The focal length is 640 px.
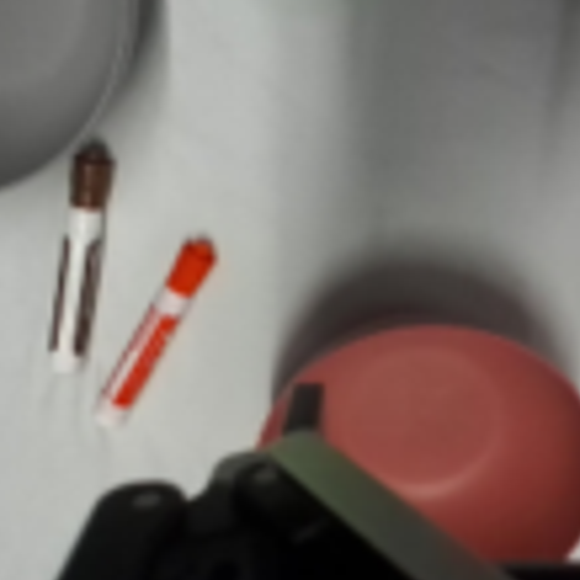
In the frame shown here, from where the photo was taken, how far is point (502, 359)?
1.092 feet

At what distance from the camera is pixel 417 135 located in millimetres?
318

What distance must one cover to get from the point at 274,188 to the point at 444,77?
101mm

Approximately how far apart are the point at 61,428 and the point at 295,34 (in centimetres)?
26.3

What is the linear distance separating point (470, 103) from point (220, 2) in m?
0.127

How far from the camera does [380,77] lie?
311mm

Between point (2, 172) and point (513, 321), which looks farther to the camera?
point (513, 321)

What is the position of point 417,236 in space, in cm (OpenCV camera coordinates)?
(6.8, -2.8, 33.5)

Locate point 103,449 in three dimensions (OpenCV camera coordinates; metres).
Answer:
(-0.111, 0.097, 0.403)

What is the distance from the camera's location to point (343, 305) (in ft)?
1.157

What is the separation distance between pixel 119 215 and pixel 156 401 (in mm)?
111

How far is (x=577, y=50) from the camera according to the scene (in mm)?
294

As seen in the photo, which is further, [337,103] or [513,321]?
[513,321]

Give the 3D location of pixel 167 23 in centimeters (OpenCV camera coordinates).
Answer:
(-5.6, -12.6, 31.6)

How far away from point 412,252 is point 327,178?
0.059 meters

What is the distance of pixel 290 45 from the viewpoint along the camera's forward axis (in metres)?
0.312

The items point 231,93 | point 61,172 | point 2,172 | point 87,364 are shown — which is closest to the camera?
point 2,172

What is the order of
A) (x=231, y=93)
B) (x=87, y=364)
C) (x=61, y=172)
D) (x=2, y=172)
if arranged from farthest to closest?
(x=87, y=364) > (x=61, y=172) > (x=231, y=93) > (x=2, y=172)

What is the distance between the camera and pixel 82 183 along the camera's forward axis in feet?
1.092

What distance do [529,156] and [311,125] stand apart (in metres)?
0.111

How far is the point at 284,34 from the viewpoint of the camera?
1.020ft

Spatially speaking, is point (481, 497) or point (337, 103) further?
point (481, 497)

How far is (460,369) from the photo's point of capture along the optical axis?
35.2 cm
